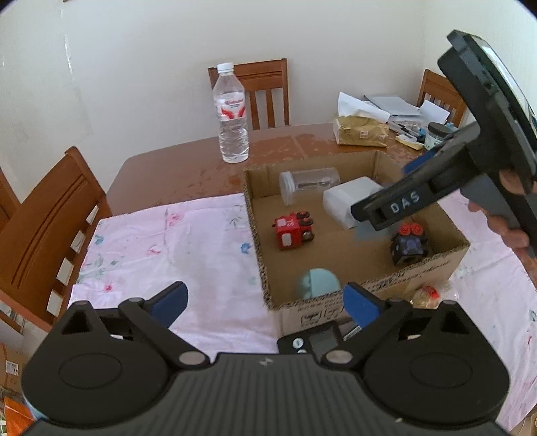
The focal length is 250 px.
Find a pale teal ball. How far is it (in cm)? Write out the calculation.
Position in the image: (317, 282)
Endpoints: (297, 287), (336, 277)
Apparent size = √((336 - 297)² + (287 - 277)²) = 40 px
Actual size ≈ 4.6 cm
Depth = focal length · actual size / apparent size = 250 · 4.6 / 40 = 28.8 cm
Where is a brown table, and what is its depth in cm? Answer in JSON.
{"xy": [161, 171], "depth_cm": 55.2}
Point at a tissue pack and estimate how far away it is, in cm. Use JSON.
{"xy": [361, 129], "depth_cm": 53.7}
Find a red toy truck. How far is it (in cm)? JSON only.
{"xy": [293, 230], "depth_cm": 30.9}
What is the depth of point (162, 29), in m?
0.84
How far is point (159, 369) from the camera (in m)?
0.05
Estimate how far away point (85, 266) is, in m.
0.35
